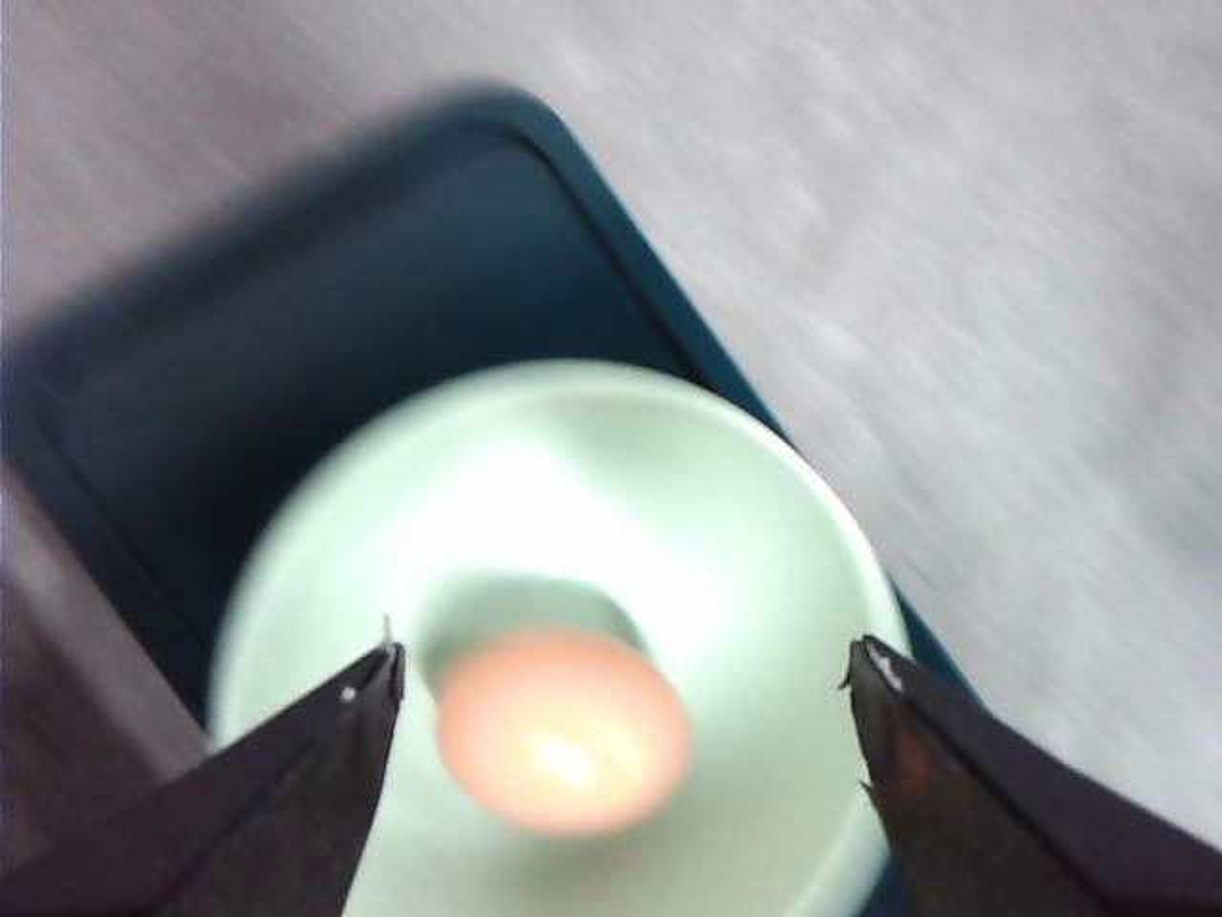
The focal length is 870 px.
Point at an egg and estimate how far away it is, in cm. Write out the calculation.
Location: (562, 730)
Opposite edges: (438, 730), (690, 730)
Size in the image = 690 - 438 = 252 px
Actual size ≈ 6.1 cm
Depth = focal length · actual size / size in the image = 870 · 6.1 / 252 = 21.1 cm
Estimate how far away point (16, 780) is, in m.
0.20
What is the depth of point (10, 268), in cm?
21.9
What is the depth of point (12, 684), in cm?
20.6
